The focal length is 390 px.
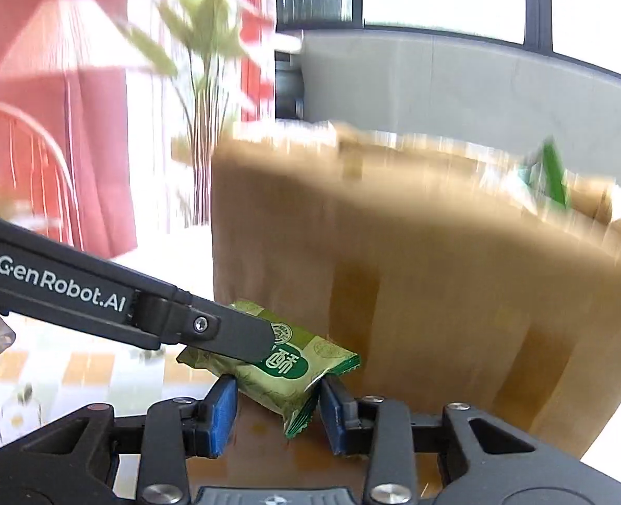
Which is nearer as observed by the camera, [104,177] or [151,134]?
[104,177]

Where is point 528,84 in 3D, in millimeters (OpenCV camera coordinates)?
(762, -593, 1110)

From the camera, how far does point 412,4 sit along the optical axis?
1294 millimetres

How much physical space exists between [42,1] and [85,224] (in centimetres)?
36.2

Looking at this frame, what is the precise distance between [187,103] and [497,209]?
62.9 centimetres

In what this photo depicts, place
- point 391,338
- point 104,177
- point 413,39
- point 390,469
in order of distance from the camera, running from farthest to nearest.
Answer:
point 413,39, point 104,177, point 391,338, point 390,469

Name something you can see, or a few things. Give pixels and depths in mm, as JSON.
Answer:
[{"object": "box", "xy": [434, 276], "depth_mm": 186}, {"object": "plant", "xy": [195, 72], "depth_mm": 640}]

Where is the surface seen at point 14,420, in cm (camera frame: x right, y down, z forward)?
(-27.1, 14.9, 25.7)

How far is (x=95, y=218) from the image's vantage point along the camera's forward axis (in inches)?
21.92

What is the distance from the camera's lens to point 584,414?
0.159 meters

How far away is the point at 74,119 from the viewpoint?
0.473 metres

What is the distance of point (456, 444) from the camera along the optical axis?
73 mm

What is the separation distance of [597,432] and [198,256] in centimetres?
56.0

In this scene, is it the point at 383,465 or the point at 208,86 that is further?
the point at 208,86

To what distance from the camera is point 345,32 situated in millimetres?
1393

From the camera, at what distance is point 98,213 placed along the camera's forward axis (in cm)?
55.9

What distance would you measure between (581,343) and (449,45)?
1347 mm

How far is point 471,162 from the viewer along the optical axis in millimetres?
343
